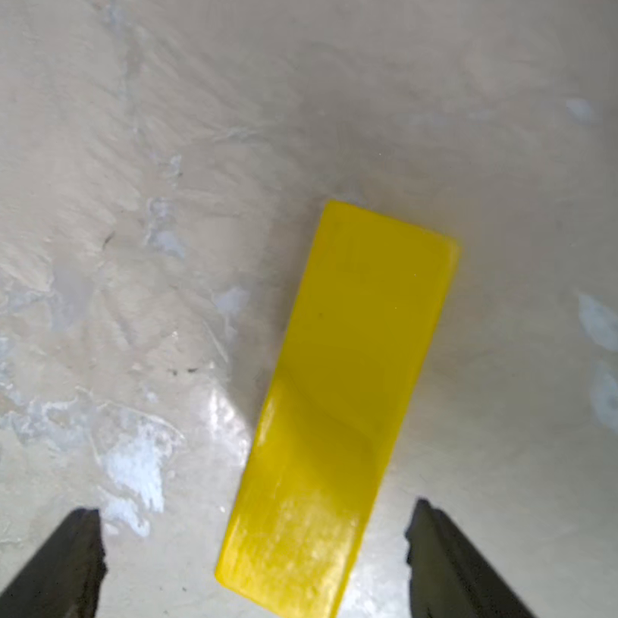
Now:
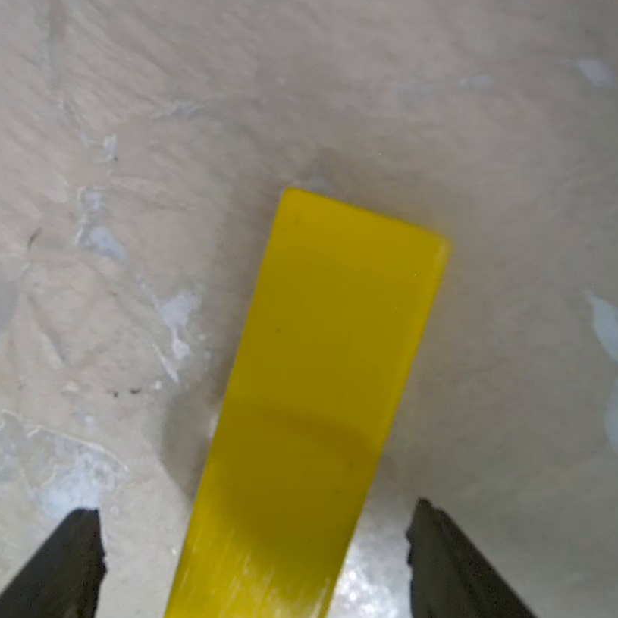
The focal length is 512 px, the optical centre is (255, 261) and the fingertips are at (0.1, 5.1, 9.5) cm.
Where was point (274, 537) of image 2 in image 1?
[311, 490]
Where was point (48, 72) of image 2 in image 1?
[125, 102]
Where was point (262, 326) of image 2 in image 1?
[304, 317]
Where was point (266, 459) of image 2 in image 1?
[306, 424]
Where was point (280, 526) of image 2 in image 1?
[318, 480]
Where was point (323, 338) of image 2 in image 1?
[355, 324]
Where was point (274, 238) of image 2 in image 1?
[317, 242]
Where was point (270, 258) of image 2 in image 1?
[313, 259]
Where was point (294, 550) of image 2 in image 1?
[329, 499]
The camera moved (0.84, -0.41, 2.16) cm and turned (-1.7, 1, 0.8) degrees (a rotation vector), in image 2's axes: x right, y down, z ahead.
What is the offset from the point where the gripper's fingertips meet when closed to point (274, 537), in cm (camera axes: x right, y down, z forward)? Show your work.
Same point in image 1: (311, 490)
Lens distortion: small
Corrected for the turn = (311, 490) rotated by (1.7, -1, -0.8) degrees = (304, 471)
Parallax in y = 471 - 537 = -66 px
Pixels from centre = 471 - 261 = 210 px
Depth = (focal length * move down - pixels from centre * move ahead) / parallax = (512 * (-0.41) - 210 * 2.16) / (-66) = (-209.92 - 453.6) / (-66) = -663.52 / (-66) = 10.1 cm
Right of the camera: about 0.4 cm
Down from the camera: about 5.1 cm
From the fingertips = (right, down, depth) - fingertips = (0.4, 5.1, 10.1) - (0.1, 5.1, 9.5) = (0.3, 0.0, 0.6) cm
If I closed now, would that point be between the fingertips? maybe
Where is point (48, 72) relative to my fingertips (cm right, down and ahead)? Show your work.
Same point in image 1: (125, 102)
Lens distortion: small
Corrected for the turn = (125, 102) rotated by (1.7, -1, -0.8) degrees = (112, 86)
Parallax in x = 112 - 48 = 64 px
Pixels from centre = 112 - 255 = -143 px
Depth = (focal length * move right - pixels from centre * move ahead) / parallax = (512 * 0.84 - (-143) * 2.16) / 64 = (430.08 - (-308.88)) / 64 = 738.96 / 64 = 11.5 cm
Right of the camera: about -4.6 cm
Down from the camera: about -4.0 cm
From the fingertips = (right, down, depth) - fingertips = (-4.6, -4.0, 11.5) - (0.1, 5.1, 9.5) = (-4.7, -9.1, 2.0) cm
If I closed now, would that point be between the fingertips? no
